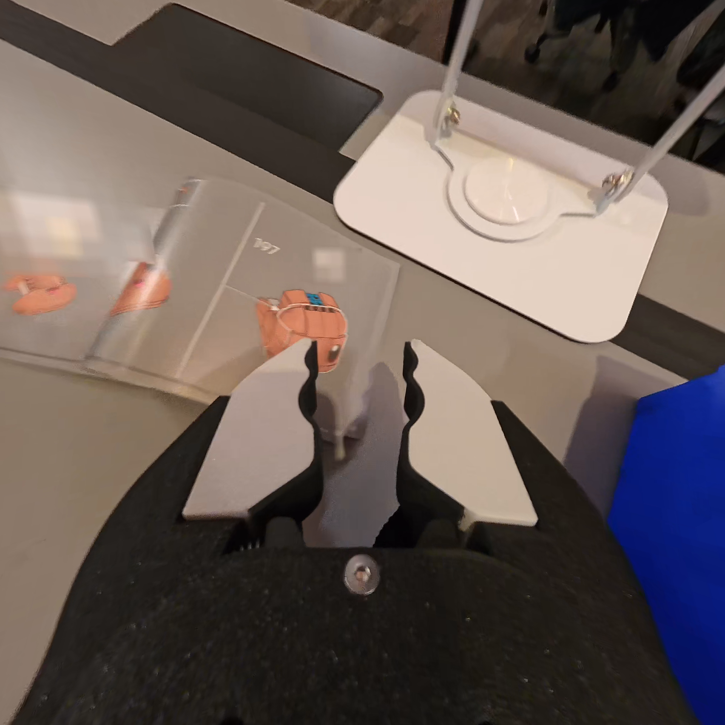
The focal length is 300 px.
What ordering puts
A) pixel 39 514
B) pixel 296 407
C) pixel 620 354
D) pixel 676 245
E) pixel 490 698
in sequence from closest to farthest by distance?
1. pixel 490 698
2. pixel 296 407
3. pixel 39 514
4. pixel 620 354
5. pixel 676 245

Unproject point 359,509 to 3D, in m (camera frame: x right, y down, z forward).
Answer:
(-0.002, 0.084, 0.174)

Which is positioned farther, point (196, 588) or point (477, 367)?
point (477, 367)

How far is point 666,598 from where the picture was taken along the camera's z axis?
4.72 inches

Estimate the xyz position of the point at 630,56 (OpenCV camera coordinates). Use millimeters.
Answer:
(1191, -1362, 1354)

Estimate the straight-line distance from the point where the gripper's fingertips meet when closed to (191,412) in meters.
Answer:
0.122

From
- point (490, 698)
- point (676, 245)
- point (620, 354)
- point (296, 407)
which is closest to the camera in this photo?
point (490, 698)

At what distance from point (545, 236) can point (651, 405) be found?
132 mm

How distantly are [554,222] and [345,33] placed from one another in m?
0.280

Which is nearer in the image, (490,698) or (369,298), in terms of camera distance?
(490,698)

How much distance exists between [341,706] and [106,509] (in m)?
0.200

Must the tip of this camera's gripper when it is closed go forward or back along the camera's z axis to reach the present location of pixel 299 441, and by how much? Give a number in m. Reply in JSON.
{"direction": "back", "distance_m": 0.066}

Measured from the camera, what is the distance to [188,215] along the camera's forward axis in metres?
0.172

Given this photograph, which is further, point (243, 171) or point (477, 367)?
point (243, 171)

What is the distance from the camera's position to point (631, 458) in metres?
0.176

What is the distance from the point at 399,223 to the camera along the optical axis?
22.8cm

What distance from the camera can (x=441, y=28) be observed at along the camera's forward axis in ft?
5.200

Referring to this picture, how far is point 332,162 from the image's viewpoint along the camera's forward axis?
0.250 m

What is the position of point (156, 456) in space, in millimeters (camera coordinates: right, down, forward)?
(-123, 56, 181)

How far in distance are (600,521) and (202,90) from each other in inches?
15.64

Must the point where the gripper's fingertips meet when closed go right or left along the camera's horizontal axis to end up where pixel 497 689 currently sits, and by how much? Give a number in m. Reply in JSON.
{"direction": "right", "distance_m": 0.018}

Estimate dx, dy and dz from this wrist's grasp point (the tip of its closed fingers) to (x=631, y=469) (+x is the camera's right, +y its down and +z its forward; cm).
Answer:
(15.2, 6.9, 2.8)

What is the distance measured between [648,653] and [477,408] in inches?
2.16

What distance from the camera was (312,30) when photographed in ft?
0.983

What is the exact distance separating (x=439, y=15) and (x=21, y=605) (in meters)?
2.521

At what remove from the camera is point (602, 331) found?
0.666 ft

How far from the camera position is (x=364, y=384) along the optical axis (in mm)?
193
